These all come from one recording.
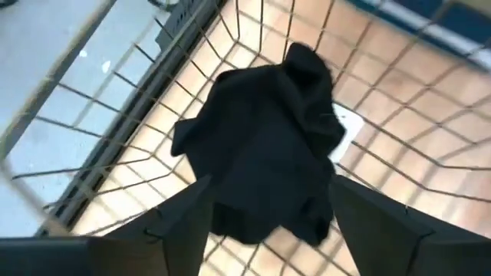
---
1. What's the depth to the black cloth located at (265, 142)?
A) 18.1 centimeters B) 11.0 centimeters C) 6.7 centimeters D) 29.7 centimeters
A) 18.1 centimeters
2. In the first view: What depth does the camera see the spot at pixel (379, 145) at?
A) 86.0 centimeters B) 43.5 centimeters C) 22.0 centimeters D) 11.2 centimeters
C) 22.0 centimeters
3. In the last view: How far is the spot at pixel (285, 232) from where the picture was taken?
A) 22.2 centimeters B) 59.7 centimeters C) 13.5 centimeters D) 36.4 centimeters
A) 22.2 centimeters
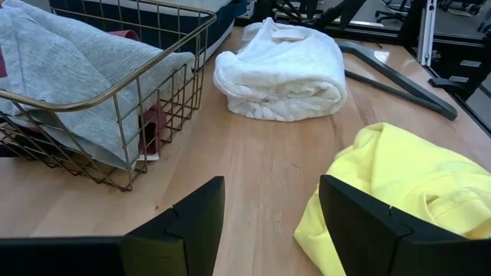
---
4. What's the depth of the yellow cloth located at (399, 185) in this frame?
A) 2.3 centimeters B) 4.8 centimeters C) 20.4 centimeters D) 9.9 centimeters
C) 20.4 centimeters
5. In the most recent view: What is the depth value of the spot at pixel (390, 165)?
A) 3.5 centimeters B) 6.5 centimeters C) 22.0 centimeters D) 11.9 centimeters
C) 22.0 centimeters
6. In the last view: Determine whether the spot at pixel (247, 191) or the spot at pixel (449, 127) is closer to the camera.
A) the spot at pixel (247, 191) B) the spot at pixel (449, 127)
A) the spot at pixel (247, 191)
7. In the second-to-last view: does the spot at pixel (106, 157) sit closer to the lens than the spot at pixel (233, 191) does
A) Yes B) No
B) No
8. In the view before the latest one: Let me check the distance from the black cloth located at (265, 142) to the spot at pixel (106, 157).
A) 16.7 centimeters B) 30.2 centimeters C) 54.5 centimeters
A) 16.7 centimeters
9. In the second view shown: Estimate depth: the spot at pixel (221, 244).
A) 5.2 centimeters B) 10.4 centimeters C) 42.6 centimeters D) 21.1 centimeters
D) 21.1 centimeters
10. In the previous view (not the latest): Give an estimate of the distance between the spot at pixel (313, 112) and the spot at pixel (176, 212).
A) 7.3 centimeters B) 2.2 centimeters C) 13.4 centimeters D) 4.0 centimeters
C) 13.4 centimeters
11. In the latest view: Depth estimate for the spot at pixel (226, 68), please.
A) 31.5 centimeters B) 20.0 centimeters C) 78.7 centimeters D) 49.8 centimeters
A) 31.5 centimeters
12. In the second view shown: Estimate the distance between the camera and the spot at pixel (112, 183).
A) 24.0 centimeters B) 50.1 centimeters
A) 24.0 centimeters
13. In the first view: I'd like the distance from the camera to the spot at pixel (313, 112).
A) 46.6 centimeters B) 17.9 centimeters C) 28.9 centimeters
B) 17.9 centimeters
